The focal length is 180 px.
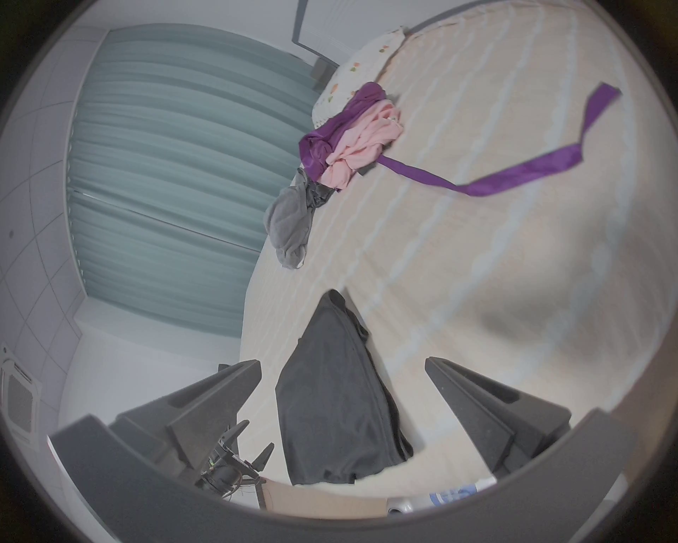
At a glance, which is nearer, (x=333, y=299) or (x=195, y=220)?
(x=333, y=299)

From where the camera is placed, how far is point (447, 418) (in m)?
0.111

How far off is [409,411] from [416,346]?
0.064 m

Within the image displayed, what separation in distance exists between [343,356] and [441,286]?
14.8 cm

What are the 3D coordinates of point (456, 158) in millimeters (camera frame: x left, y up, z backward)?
(-136, 130, -168)

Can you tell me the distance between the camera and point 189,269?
1637mm

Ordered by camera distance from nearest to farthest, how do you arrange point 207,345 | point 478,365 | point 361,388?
point 478,365 < point 361,388 < point 207,345

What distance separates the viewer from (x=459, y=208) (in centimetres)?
15.8

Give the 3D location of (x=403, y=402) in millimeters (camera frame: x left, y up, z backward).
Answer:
(-63, -127, -150)

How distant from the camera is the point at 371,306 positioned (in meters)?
0.229

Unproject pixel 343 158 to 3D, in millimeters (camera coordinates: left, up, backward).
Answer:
(-11, 240, -350)

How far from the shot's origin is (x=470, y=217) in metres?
0.147

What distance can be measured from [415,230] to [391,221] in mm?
47

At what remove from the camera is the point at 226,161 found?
1194 mm

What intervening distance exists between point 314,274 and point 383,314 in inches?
8.82

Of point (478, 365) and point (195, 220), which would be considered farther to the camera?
point (195, 220)

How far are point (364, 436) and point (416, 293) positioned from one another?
166mm

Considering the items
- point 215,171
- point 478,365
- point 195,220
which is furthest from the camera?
point 195,220

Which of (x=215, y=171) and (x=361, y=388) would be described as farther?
(x=215, y=171)

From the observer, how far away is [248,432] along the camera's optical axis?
0.586 metres

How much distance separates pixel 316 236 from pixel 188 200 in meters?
1.596

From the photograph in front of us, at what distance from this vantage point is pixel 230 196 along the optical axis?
137.6 centimetres

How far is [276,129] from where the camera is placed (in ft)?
3.803
